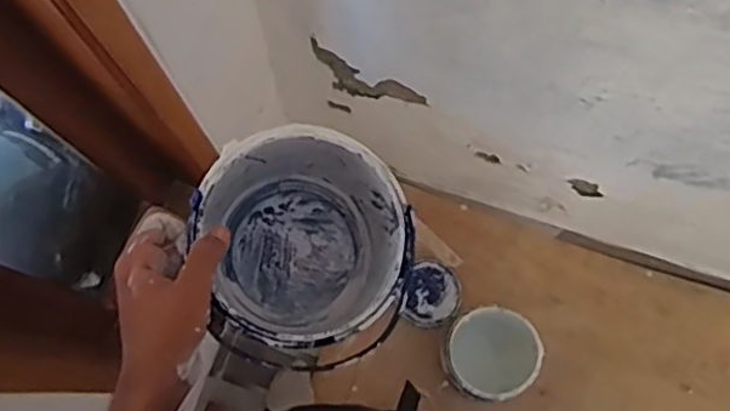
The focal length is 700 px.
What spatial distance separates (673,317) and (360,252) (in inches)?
52.98

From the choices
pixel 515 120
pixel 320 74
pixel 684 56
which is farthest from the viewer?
pixel 320 74

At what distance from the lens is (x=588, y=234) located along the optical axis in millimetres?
1617

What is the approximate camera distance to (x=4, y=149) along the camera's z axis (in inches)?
37.95

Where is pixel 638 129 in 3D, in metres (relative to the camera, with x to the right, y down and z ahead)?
(0.417, -0.117, 1.086)

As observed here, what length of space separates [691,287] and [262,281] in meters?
1.396

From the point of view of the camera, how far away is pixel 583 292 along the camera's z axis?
5.438 ft

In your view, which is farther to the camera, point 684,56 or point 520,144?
point 520,144

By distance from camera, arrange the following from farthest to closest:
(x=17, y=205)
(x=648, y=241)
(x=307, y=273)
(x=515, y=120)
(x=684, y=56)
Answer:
(x=648, y=241) → (x=515, y=120) → (x=17, y=205) → (x=684, y=56) → (x=307, y=273)

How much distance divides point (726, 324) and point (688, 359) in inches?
5.08

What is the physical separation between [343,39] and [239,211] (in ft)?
1.817

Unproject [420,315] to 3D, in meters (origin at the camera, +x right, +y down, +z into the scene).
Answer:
(0.134, 0.268, 1.711)

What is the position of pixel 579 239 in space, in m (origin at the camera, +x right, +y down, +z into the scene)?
(0.506, 0.080, 1.677)

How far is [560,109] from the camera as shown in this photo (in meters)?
1.099

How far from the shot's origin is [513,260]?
5.655 feet

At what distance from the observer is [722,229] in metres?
1.356

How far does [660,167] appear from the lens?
1.190 metres

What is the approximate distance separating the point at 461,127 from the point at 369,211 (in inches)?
26.51

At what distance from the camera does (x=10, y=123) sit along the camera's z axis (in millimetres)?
992

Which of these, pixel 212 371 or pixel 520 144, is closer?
pixel 520 144

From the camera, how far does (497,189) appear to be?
5.186ft

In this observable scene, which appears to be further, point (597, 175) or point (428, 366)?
point (428, 366)

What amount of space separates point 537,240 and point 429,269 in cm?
27.2
